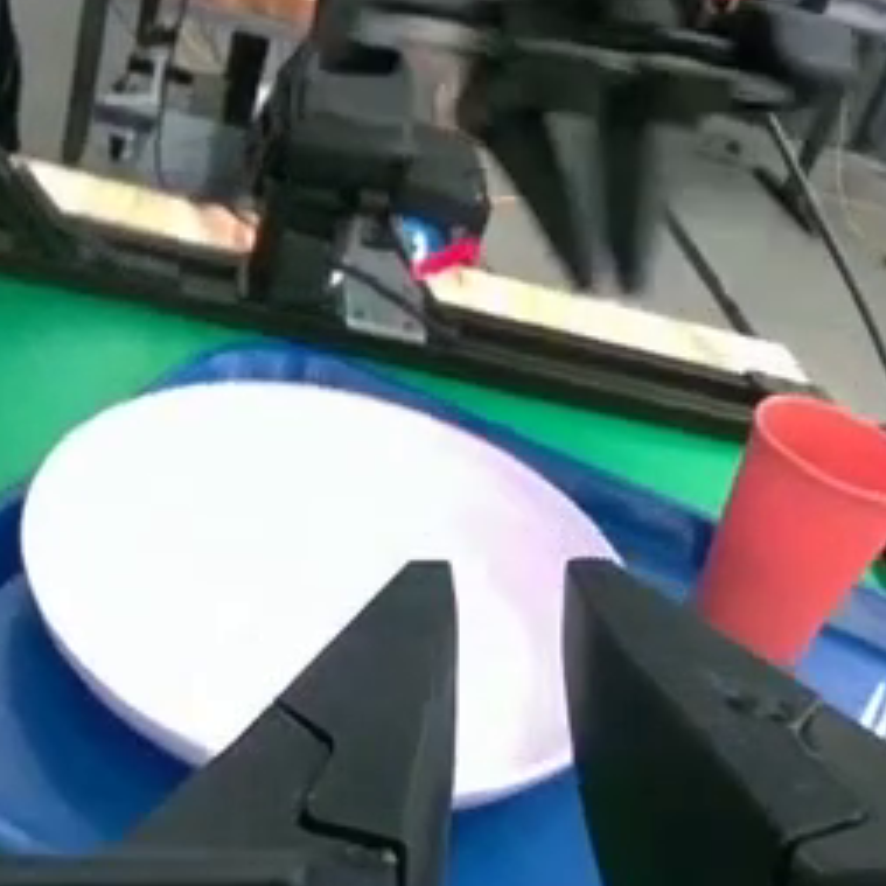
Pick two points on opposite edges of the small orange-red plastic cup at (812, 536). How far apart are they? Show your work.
Physical span ≈ 6.5 cm
Endpoints: (737, 478), (859, 573)
Span in pixels = √((859 - 737)² + (573 - 478)²) = 155 px
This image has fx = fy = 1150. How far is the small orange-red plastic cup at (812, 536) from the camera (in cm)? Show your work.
Distance from the camera = focal length × physical span / span in pixels = 1150 × 6.5 / 155 = 48.2 cm
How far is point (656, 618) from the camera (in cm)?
9.1
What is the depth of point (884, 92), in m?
5.029
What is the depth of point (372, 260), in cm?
70.1
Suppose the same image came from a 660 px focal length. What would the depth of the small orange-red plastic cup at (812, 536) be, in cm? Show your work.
Distance from the camera = focal length × physical span / span in pixels = 660 × 6.5 / 155 = 27.7 cm
